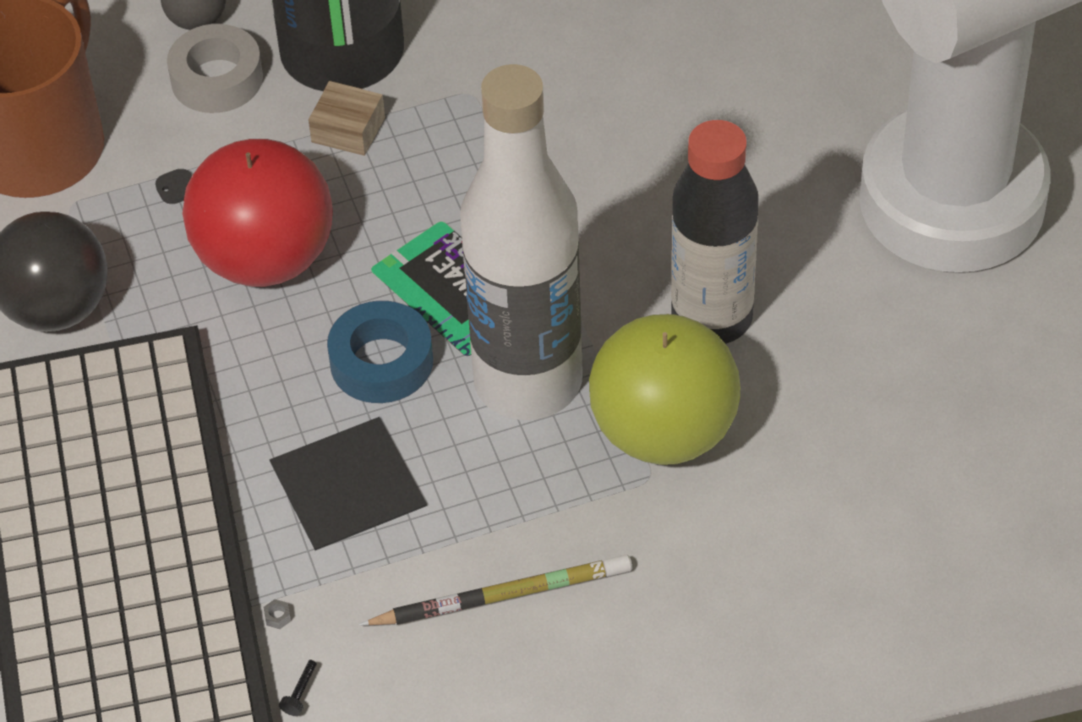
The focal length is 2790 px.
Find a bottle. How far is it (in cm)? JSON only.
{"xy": [715, 232], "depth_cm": 146.6}
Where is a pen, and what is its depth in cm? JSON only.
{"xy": [503, 591], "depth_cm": 143.8}
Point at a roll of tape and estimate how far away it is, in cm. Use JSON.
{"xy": [215, 87], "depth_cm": 164.7}
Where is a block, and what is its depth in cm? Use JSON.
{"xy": [347, 118], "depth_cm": 162.7}
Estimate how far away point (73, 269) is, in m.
1.52
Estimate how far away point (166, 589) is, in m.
1.43
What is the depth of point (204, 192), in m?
1.53
